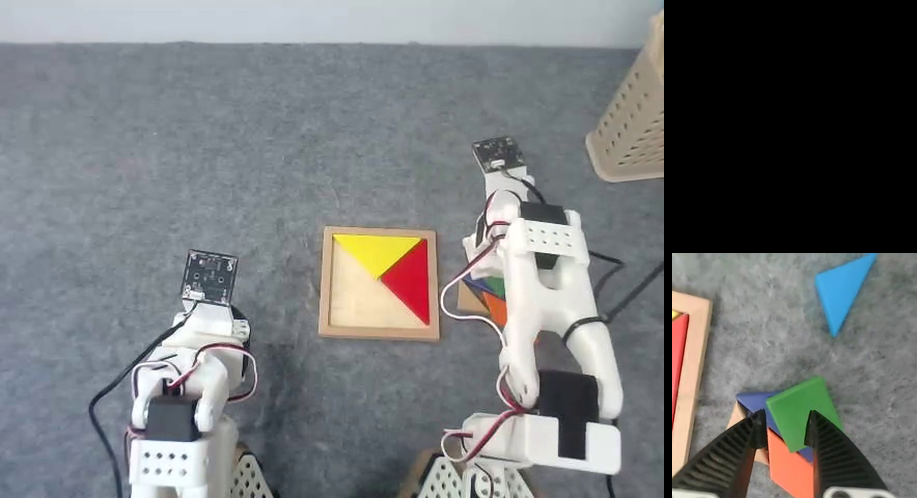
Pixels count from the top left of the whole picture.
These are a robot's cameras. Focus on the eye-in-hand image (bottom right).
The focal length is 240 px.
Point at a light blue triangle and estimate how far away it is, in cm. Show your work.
Pixel: (843, 286)
Edges: (816, 274), (856, 295)
Size in pixels = sqrt((856 - 816)^2 + (295 - 274)^2) = 45 px
Real size ≈ 2.5 cm
Depth = focal length * real size / size in pixels = 240 * 2.5 / 45 = 13.3 cm
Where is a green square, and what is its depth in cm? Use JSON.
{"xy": [803, 409], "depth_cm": 14.2}
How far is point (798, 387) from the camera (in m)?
0.140
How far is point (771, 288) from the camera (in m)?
0.137
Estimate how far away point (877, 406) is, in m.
0.157
